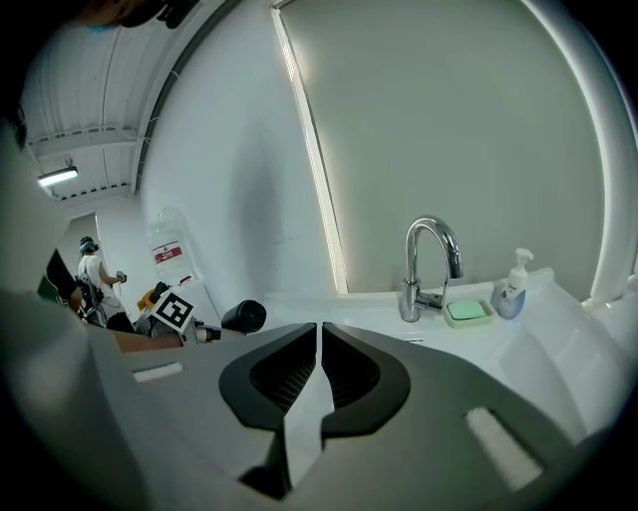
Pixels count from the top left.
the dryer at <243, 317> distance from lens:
27.7 cm
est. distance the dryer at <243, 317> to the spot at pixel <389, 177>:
53.9 cm
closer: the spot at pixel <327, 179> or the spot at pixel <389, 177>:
the spot at pixel <389, 177>
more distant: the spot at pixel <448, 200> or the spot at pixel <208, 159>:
the spot at pixel <208, 159>
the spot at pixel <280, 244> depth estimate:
51.0 cm
